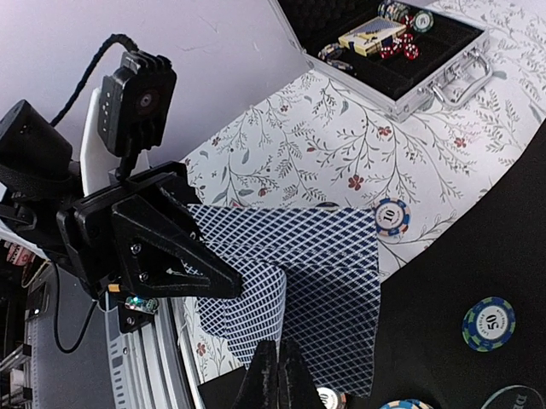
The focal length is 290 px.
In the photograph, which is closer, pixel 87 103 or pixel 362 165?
pixel 362 165

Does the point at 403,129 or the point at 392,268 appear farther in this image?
the point at 403,129

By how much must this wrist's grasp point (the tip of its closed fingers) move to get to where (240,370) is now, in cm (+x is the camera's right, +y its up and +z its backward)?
(-3.4, -10.5, -14.7)

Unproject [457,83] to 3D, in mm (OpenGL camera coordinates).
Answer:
(221, 144, -282)

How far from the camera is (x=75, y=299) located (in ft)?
1.491

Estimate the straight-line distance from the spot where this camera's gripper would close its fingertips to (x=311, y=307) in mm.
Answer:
32

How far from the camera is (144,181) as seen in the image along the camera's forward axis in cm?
17.4

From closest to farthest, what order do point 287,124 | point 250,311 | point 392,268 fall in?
point 250,311 < point 392,268 < point 287,124

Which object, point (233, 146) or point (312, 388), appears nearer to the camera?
point (312, 388)

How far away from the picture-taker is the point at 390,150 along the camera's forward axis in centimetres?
30.1

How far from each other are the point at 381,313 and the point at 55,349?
613 mm

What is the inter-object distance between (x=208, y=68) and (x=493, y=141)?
43.0cm

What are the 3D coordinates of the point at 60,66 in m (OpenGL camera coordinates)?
(-0.342, 0.218, -0.340)

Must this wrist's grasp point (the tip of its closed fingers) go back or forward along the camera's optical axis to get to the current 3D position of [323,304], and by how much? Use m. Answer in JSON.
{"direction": "forward", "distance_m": 0.025}

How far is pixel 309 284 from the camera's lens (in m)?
0.120

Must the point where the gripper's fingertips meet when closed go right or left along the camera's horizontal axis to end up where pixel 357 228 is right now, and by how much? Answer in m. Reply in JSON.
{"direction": "right", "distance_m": 0.029}

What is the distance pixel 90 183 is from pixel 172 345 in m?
0.249

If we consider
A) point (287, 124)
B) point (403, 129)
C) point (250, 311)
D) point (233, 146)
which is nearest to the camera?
point (250, 311)

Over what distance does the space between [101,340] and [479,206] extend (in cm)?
53.2

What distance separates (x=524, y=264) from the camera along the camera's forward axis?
179 mm

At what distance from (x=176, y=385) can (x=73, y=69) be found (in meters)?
0.482

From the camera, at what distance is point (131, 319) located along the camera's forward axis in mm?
343

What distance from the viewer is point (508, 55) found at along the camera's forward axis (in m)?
0.273

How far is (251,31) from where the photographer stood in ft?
1.382

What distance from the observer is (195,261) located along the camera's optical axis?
0.144 meters

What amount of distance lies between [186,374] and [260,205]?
0.223 metres

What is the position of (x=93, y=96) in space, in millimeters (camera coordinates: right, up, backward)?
(-101, 59, -132)
